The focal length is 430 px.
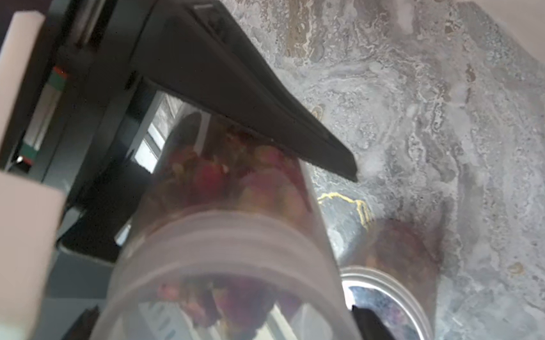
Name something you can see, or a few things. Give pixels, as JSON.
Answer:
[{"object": "jar", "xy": [270, 206]}]

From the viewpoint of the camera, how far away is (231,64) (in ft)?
0.405

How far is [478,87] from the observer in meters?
0.318

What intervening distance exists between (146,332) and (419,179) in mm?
289

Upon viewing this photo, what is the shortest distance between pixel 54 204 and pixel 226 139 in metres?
0.056

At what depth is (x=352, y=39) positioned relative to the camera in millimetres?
340

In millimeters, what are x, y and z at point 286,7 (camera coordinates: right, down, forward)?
(11, -130, 354)

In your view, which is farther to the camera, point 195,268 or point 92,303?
point 92,303

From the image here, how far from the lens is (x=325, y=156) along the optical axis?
5.44 inches

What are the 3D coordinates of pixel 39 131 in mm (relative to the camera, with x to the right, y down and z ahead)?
(-69, -10, 119)

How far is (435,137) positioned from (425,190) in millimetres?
38

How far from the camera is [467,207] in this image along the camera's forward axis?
0.334 metres

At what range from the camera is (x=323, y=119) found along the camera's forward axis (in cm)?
35.8

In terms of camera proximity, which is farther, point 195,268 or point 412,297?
point 412,297

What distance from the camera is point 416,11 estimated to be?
32.3cm

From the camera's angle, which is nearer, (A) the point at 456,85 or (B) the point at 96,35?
(B) the point at 96,35

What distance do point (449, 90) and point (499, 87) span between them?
3.1cm

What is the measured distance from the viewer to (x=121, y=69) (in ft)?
0.380
